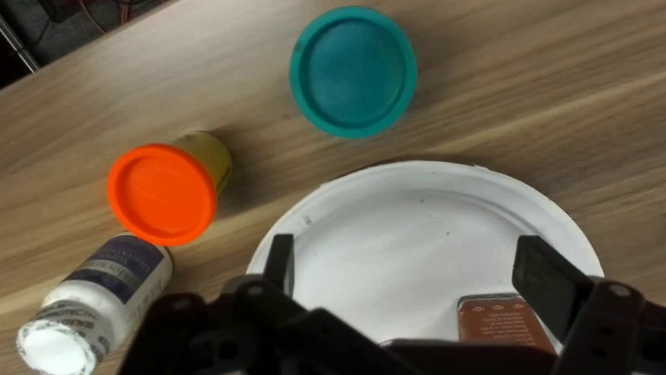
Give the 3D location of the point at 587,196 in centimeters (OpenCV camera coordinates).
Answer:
(14.2, 0.5, 23.3)

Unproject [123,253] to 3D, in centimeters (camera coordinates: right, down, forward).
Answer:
(-12.3, 3.9, 24.0)

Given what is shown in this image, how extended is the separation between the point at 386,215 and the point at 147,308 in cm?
15.0

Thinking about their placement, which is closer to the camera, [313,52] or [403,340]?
[313,52]

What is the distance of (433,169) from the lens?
8.36 inches

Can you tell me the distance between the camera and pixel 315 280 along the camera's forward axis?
0.266m

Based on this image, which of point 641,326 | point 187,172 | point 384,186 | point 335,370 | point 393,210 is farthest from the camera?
point 393,210

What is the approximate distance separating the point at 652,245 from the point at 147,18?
30.7 cm

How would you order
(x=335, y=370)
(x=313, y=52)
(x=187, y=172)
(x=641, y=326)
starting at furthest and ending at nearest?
(x=187, y=172), (x=313, y=52), (x=641, y=326), (x=335, y=370)

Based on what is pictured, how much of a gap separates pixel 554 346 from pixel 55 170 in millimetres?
321

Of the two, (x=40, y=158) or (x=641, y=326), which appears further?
(x=40, y=158)

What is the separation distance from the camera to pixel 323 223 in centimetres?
23.7

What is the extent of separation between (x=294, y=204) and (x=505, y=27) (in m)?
0.146

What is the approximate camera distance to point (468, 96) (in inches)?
8.54

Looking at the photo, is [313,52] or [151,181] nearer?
[313,52]

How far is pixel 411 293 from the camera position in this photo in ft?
0.869

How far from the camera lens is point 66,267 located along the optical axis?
0.922 feet

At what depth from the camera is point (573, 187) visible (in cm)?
23.2

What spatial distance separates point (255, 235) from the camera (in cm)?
25.9

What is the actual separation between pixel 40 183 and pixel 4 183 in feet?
0.080

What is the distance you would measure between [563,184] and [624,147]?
1.34 inches

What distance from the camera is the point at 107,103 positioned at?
0.234 meters

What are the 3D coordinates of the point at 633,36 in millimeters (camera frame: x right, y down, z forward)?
(144, -72, 201)
